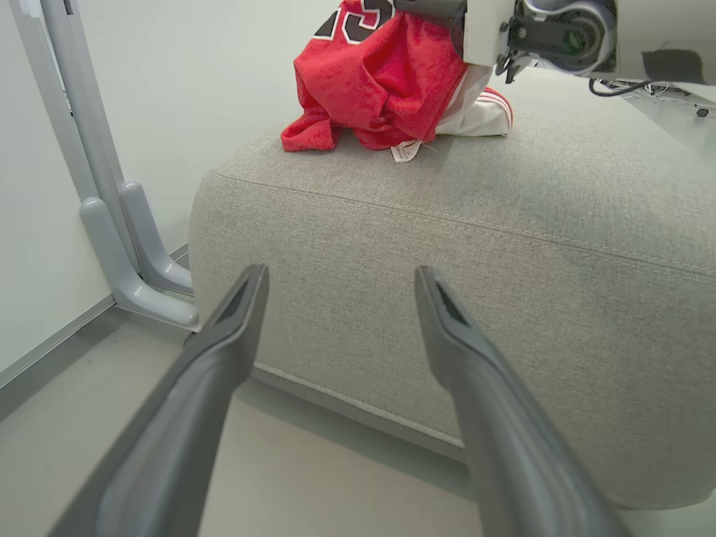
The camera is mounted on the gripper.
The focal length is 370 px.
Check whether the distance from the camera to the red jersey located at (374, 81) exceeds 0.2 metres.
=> yep
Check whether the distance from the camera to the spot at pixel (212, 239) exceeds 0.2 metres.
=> yep
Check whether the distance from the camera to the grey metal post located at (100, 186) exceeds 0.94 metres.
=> nope
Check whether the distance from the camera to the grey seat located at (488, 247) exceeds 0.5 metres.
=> nope
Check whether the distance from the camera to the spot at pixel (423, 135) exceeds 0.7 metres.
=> nope
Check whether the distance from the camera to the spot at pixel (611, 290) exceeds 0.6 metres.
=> nope
